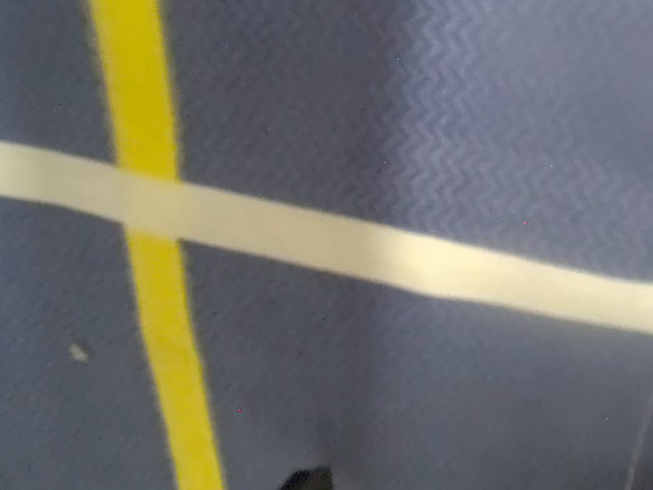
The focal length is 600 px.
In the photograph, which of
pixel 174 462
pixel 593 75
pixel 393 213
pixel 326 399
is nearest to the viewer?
pixel 593 75

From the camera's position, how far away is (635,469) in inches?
3.74

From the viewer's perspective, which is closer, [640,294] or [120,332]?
[640,294]

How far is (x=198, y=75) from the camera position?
8.6 cm

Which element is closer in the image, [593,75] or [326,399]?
[593,75]

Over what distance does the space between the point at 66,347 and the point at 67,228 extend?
0.088 ft

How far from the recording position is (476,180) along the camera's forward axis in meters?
0.08

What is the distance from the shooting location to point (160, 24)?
0.275 ft

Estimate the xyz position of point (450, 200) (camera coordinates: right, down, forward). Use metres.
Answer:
(0.017, -0.006, 0.080)

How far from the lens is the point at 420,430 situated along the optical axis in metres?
0.11

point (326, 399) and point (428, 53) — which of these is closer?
point (428, 53)

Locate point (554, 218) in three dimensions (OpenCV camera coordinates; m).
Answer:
(0.030, -0.003, 0.076)

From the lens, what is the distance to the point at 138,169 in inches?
3.83

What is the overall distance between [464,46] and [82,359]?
8.8 centimetres

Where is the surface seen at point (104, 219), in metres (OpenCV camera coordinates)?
(-0.031, -0.005, 0.104)

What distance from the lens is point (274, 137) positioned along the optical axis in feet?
0.28

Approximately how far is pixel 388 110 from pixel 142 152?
3.7 cm

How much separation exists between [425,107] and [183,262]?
1.84 inches

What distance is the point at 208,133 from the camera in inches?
3.54

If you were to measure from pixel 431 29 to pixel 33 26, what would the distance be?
0.173 feet

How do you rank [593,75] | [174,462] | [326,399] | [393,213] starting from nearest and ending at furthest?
[593,75], [393,213], [326,399], [174,462]

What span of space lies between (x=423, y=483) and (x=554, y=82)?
0.239 ft

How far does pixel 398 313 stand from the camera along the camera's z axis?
0.09m
